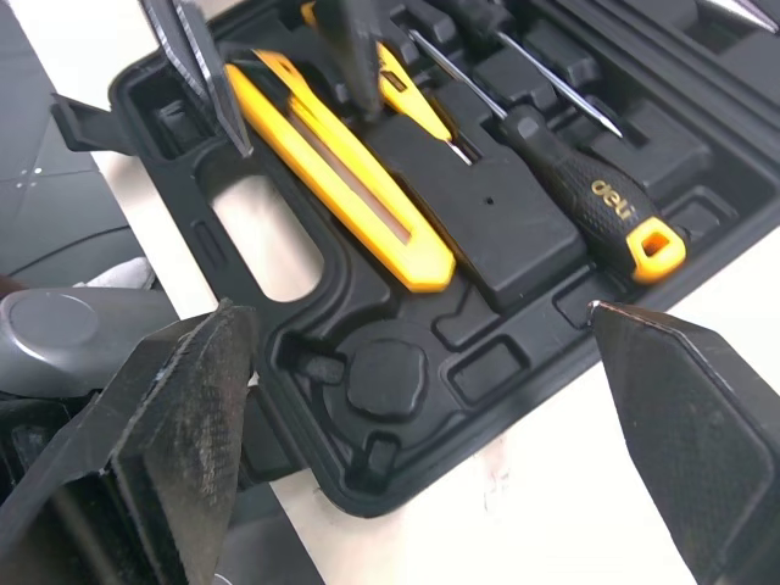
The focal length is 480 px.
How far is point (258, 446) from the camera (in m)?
0.14
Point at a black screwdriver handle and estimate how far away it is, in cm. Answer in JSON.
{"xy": [489, 21], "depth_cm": 20.8}
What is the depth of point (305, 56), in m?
0.22
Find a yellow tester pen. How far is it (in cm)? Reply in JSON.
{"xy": [405, 243], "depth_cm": 17.2}
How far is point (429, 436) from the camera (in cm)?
15.0
